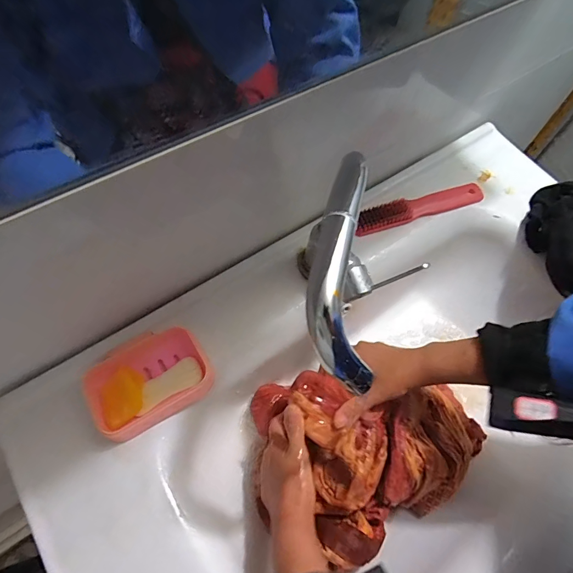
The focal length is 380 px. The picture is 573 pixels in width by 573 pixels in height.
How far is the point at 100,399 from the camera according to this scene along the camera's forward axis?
38.0cm

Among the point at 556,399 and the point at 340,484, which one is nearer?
the point at 556,399

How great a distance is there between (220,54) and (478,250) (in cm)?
44.5

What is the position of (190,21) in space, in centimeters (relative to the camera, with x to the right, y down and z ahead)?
(-10.7, -29.4, 41.7)

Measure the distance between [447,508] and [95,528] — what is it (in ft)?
1.212

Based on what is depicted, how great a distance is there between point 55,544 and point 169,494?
0.339 feet

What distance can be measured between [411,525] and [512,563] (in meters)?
0.099

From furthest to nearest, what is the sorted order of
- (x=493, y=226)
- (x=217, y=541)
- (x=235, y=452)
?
1. (x=493, y=226)
2. (x=235, y=452)
3. (x=217, y=541)

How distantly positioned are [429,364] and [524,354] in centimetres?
8.5

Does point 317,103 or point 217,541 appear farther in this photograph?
point 317,103

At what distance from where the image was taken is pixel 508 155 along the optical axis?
1.967 ft

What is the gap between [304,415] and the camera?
407mm

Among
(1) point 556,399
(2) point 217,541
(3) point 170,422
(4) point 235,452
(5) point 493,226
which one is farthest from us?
(5) point 493,226

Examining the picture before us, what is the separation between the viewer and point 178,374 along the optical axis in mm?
409

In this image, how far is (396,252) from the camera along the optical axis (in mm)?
549

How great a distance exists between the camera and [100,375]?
1.279 feet

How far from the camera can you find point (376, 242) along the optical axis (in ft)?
1.769

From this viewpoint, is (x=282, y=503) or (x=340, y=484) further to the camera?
(x=340, y=484)

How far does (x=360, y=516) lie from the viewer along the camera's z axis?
0.414m

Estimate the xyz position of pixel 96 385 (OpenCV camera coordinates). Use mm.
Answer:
(-194, 101, 384)

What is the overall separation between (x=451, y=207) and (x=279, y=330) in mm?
313

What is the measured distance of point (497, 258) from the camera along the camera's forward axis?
55.7 cm

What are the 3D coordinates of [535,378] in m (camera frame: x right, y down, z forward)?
(0.223, 0.082, 0.337)
